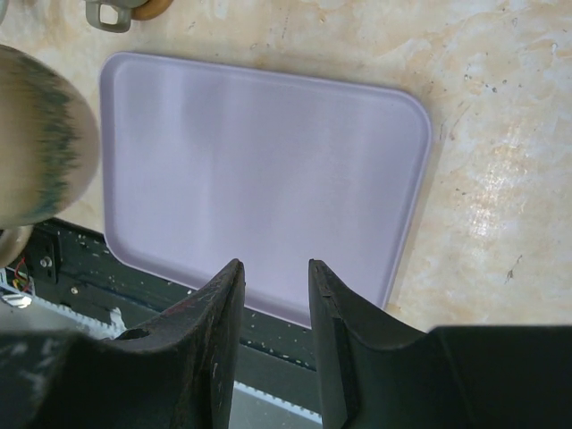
Let me check the distance from the spot at pixel (8, 263) to the spot at pixel (160, 410). Measure in centimetres. Don't use digits.

fifty-two centimetres

Relative to the camera, is the spot at pixel (420, 323) nearer than the spot at pixel (272, 376)?

yes

How much further from the camera does the spot at pixel (432, 284) appear to be than the spot at pixel (160, 410), in centimetres? Don't use digits.

twenty-four centimetres

Which is closer: the spot at pixel (228, 164), the spot at pixel (8, 263)?

the spot at pixel (228, 164)

Estimate the distance from the camera to the spot at pixel (12, 323). Measure in centimetres. Don't use digits.

fifty-one centimetres

How much is the distance from the spot at pixel (12, 323) to the spot at pixel (432, 284), in centimetres? Don't use digits.

fifty-eight centimetres

What's the spatial distance between the spot at pixel (272, 376) and the spot at pixel (420, 323), in centimetres? Don't use digits.

seventeen centimetres

